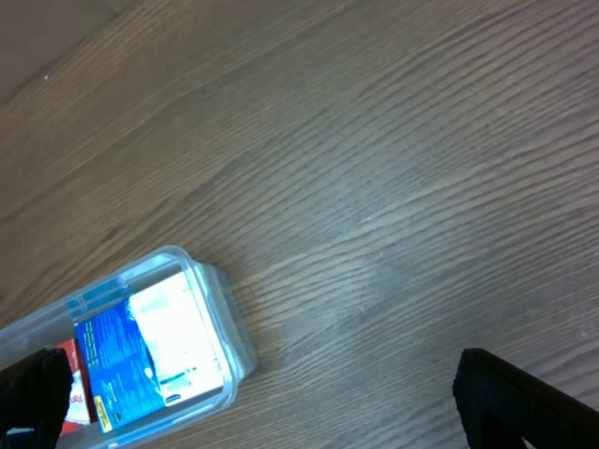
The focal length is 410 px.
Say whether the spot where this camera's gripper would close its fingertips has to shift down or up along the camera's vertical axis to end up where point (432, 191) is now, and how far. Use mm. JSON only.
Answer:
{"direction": "up", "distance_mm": 64}

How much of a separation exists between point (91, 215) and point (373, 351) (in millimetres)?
345

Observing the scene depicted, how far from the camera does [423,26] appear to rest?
40.0cm

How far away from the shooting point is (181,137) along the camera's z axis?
44.2 centimetres

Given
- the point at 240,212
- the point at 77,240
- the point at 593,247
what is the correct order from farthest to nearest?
the point at 77,240 > the point at 240,212 > the point at 593,247

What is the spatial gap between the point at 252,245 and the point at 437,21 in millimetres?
278

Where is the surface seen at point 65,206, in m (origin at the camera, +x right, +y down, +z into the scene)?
(-0.284, -0.022, 0.464)

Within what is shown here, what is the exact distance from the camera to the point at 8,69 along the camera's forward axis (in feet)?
1.589

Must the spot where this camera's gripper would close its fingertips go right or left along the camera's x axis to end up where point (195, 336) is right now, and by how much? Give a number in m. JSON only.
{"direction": "left", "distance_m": 0.084}

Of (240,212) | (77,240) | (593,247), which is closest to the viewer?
(593,247)

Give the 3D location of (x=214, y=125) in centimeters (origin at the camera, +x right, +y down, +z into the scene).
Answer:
(-9.4, -10.8, 43.5)

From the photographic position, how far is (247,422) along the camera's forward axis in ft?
1.257

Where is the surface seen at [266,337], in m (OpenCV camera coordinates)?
(-0.033, 0.109, 0.390)

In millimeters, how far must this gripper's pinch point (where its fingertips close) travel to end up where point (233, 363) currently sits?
275

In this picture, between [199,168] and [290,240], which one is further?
[199,168]

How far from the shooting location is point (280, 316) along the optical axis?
0.391m

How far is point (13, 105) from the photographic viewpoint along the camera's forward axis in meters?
0.506

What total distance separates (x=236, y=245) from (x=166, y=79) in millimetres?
216

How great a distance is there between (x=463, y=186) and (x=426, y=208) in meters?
0.037

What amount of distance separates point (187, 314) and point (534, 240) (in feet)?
0.996

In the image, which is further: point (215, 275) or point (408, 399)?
point (215, 275)

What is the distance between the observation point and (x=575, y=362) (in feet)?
1.106

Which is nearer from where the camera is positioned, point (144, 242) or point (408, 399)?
point (408, 399)

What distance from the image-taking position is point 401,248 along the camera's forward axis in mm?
376

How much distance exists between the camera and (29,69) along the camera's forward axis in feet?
1.630

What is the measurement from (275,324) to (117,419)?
176 mm

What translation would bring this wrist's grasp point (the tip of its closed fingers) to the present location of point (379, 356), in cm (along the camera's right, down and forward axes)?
(8.0, 8.2, 27.3)
